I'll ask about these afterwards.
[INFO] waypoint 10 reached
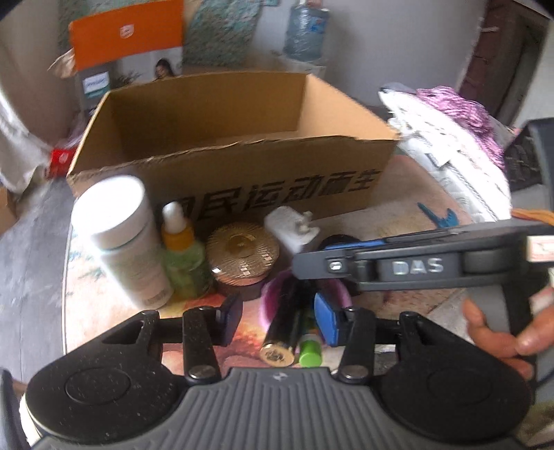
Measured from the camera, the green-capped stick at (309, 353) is 152 millimetres away.
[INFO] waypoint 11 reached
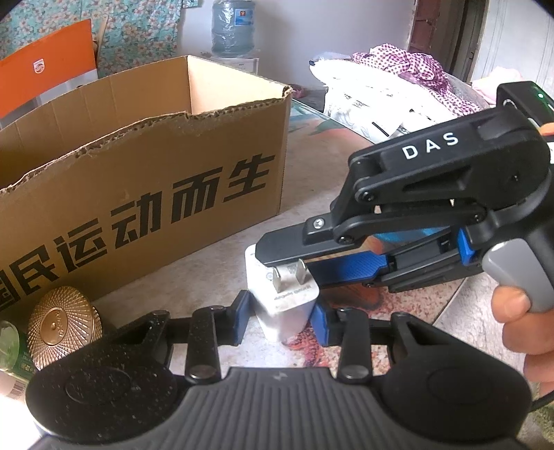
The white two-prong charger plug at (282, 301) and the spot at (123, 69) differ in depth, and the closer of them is the white two-prong charger plug at (282, 301).
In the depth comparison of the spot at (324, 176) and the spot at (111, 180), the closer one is the spot at (111, 180).
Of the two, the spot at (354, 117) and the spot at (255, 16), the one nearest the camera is the spot at (354, 117).
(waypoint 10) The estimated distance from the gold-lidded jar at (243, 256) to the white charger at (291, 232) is 46 millimetres.
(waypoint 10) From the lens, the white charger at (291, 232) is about 216 millimetres away.
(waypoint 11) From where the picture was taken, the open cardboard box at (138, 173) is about 119 millimetres away.
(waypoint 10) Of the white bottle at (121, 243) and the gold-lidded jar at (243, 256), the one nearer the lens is the white bottle.
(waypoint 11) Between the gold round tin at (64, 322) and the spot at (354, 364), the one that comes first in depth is the spot at (354, 364).
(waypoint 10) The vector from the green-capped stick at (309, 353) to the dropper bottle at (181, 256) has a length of 108 millimetres.
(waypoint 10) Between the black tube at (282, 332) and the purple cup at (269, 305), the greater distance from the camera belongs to the purple cup.
